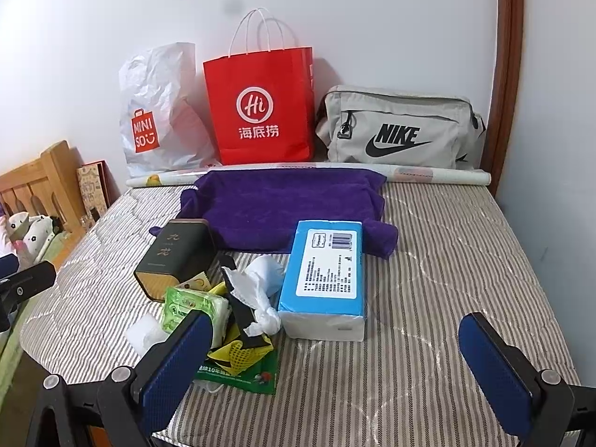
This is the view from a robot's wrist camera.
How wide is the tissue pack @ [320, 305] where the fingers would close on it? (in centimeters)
It's about 8.7 cm across.

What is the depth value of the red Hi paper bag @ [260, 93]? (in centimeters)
Estimated at 55.9 cm.

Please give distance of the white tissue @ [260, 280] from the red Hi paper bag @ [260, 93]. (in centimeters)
Best guess: 42.8 cm.

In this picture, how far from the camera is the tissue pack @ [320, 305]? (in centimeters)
The camera is 28.8 cm from the tissue pack @ [320, 305].

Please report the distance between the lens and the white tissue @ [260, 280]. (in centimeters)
That's 32.8 cm.

